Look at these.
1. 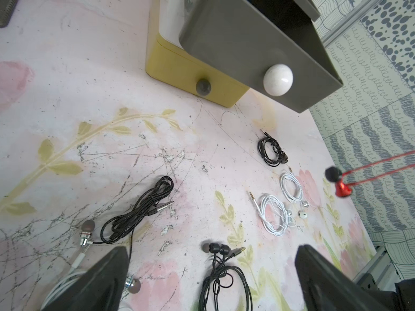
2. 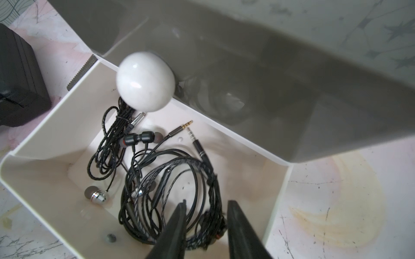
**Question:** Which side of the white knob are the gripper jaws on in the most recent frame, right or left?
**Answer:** Right.

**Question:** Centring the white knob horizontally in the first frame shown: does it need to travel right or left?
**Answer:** Left.

